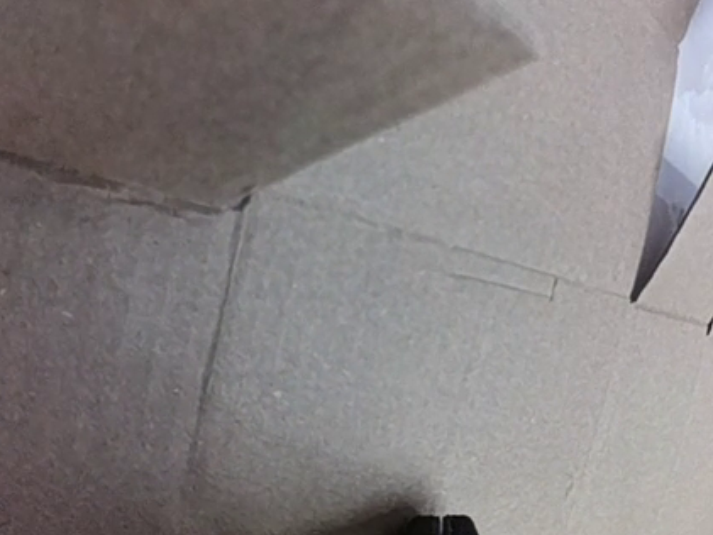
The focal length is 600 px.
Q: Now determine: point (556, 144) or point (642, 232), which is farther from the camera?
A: point (642, 232)
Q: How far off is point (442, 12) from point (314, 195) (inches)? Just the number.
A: 1.3
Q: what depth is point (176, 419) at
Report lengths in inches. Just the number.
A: 2.6
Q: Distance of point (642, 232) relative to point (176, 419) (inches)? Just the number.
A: 4.4
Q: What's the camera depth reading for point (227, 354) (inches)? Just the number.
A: 2.8
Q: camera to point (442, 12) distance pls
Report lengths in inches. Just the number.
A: 3.1
